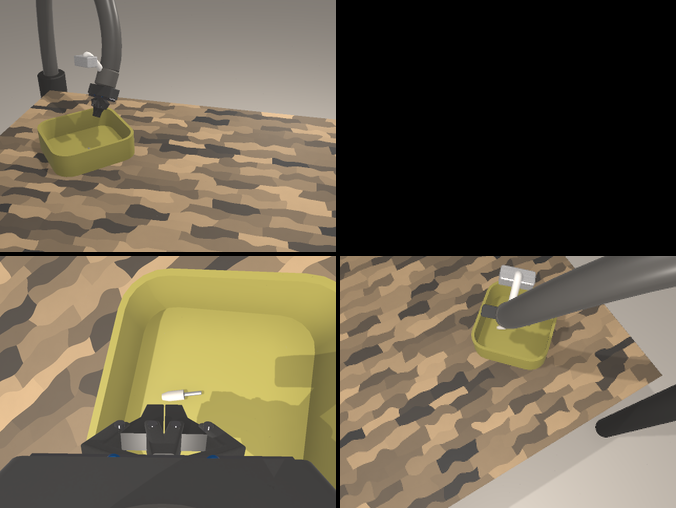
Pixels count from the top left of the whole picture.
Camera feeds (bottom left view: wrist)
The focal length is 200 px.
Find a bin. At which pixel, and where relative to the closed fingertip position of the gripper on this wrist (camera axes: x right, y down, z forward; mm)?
[230,358], offset (67, -42, 90)

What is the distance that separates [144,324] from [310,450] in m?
0.201

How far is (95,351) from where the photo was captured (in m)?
0.243

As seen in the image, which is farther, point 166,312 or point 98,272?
point 98,272

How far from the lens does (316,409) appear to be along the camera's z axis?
0.172 metres

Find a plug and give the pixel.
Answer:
(177, 395)

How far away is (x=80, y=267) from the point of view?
26.9 cm

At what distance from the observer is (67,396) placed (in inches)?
9.50

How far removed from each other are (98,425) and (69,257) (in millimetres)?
248

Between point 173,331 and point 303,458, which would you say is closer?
point 303,458

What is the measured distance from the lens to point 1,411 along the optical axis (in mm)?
257

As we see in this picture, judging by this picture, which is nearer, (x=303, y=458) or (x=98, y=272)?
(x=303, y=458)

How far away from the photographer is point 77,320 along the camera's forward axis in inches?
10.08

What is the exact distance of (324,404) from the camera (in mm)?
160

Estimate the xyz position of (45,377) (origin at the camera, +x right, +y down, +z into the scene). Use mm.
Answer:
(-155, -6, 252)

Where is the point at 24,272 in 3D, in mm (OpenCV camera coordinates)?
(-207, -158, 288)

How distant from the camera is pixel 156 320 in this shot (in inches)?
9.07

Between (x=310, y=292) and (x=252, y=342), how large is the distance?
0.061 m

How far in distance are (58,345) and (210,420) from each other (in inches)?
8.22
